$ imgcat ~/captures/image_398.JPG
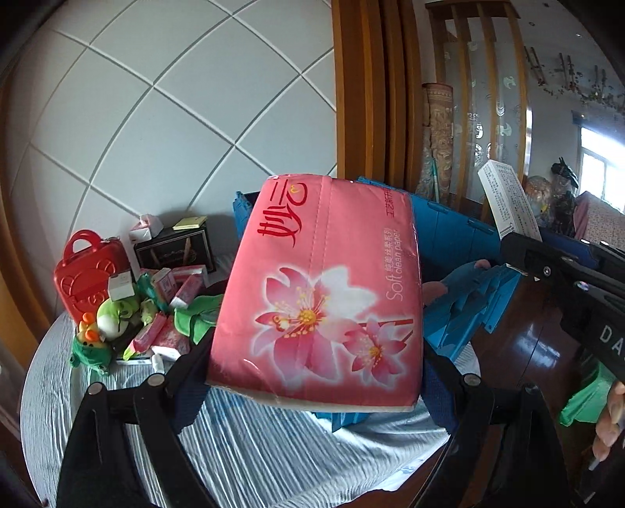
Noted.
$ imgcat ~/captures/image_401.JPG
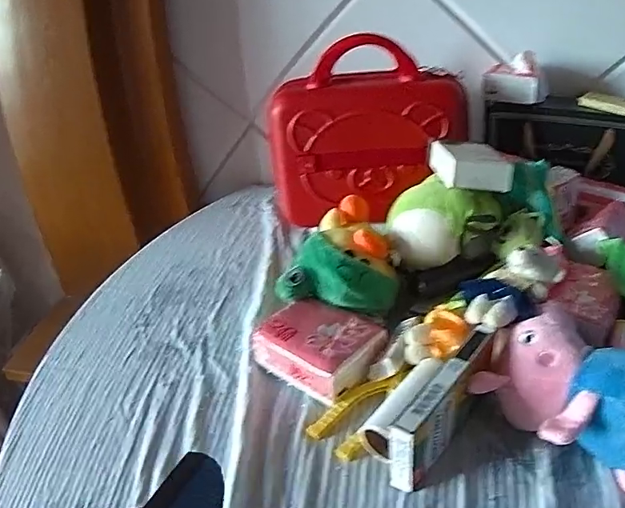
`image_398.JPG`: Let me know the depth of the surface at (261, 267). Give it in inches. 3.7in
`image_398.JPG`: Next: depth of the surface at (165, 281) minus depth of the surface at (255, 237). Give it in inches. 20.2in
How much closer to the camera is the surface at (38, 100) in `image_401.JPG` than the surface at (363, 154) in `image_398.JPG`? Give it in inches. 8.6in
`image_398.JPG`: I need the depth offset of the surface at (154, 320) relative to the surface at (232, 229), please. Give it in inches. -17.4in
